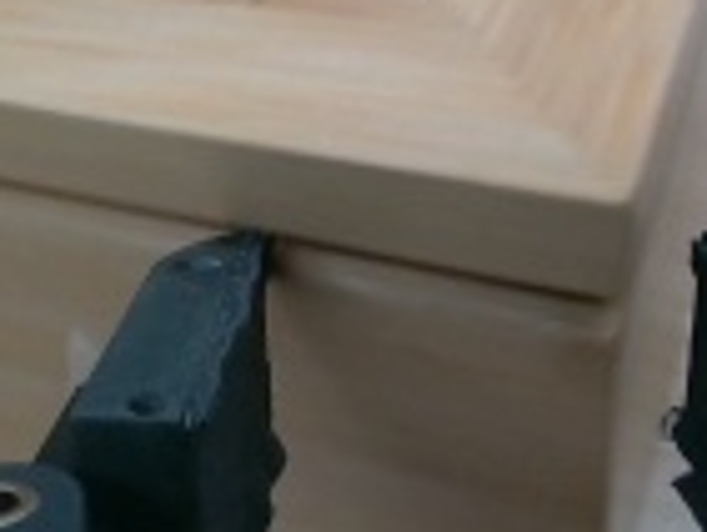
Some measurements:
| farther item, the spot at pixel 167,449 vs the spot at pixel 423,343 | The spot at pixel 423,343 |
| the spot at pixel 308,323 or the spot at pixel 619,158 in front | The spot at pixel 619,158 |
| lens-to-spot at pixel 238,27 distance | 9.1 cm |
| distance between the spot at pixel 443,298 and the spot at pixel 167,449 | 2.9 cm |
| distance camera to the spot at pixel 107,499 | 6.9 cm |
